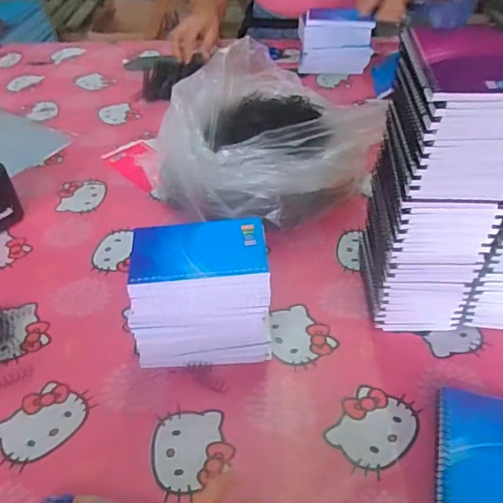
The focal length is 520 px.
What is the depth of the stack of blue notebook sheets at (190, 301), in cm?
52.9
